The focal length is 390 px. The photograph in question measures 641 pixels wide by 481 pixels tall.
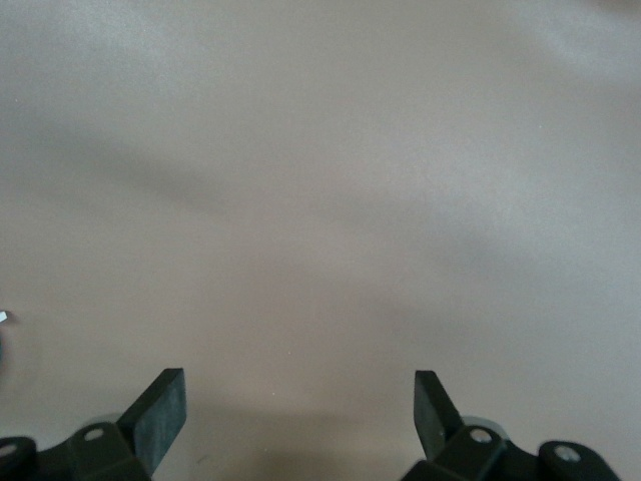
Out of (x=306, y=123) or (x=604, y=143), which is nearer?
(x=306, y=123)

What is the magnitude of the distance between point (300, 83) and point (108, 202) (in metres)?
0.216

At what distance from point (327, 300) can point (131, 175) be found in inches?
9.11

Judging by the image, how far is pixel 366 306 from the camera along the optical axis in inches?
16.94

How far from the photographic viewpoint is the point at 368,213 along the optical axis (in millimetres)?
400

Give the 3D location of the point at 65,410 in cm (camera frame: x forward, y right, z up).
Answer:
(43.0, -28.9, -18.5)

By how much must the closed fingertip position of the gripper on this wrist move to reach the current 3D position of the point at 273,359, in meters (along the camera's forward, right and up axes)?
(0.274, -0.046, -0.067)

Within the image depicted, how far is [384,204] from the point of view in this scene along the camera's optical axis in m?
0.399

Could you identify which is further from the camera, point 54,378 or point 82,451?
point 54,378

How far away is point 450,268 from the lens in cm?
42.7

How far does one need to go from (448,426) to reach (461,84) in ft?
1.128

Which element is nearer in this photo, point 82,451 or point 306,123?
point 82,451

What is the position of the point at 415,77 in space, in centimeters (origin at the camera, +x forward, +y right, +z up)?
(36.6, 8.7, 15.8)

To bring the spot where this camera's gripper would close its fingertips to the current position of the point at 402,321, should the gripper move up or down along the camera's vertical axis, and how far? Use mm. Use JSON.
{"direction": "down", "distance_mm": 24}

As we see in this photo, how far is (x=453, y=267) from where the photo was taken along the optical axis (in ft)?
1.401

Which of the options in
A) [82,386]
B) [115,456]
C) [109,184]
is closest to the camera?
[115,456]

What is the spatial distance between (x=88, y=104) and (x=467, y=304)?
0.433 metres

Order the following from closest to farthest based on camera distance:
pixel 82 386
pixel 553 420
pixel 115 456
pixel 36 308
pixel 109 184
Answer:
pixel 115 456
pixel 109 184
pixel 36 308
pixel 82 386
pixel 553 420

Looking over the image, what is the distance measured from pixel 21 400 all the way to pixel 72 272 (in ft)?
0.545

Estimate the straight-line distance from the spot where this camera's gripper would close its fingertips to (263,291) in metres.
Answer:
0.255

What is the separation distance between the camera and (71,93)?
1.121 ft

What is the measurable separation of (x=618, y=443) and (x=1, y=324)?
0.770 meters

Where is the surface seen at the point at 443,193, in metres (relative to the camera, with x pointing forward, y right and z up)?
(0.402, 0.124, 0.053)

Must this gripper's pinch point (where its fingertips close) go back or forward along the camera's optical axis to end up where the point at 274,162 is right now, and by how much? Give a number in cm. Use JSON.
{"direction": "forward", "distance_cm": 21.2}

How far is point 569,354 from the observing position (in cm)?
47.7

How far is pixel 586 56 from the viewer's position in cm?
37.5

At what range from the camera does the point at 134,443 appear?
0.374 ft
